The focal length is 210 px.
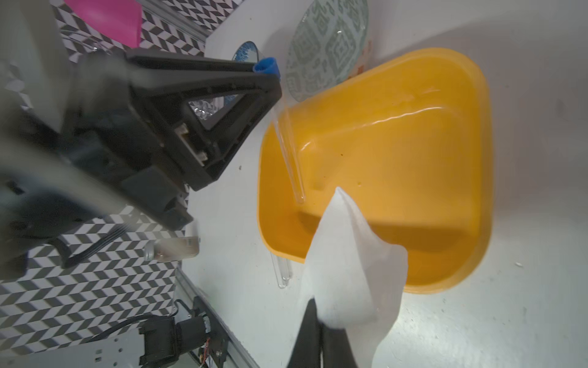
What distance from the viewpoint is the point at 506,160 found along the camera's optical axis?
0.520 feet

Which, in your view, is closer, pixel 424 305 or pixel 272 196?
pixel 424 305

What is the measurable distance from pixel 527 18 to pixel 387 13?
0.131 metres

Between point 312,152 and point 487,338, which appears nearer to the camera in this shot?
point 487,338

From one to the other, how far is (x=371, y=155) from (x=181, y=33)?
745 millimetres

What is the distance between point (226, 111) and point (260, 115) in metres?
0.025

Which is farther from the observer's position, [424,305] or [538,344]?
[424,305]

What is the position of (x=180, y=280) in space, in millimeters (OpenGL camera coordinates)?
(-405, -265, -655)

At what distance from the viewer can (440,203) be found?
0.184 meters

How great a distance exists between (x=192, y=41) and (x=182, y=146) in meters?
0.745

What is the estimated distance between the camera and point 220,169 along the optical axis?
153 mm

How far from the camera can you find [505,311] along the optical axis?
154mm

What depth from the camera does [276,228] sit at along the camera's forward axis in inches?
11.07

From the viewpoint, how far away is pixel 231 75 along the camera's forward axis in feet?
0.430

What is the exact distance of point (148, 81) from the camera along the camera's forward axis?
104 mm

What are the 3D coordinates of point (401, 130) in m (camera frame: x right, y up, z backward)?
(0.096, 0.059, -0.210)

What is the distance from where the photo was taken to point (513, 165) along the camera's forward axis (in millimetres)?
156
